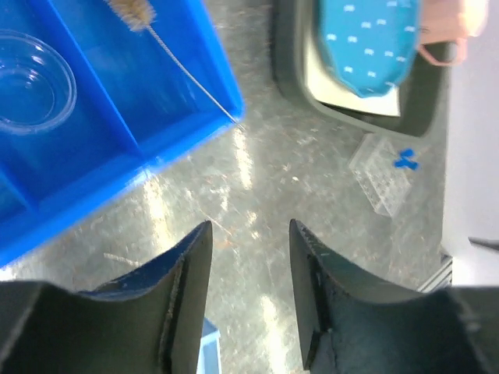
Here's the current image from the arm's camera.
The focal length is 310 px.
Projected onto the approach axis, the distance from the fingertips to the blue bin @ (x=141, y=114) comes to 157 millimeters.
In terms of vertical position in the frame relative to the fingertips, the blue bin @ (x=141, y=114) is further up.
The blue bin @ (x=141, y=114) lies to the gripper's left.
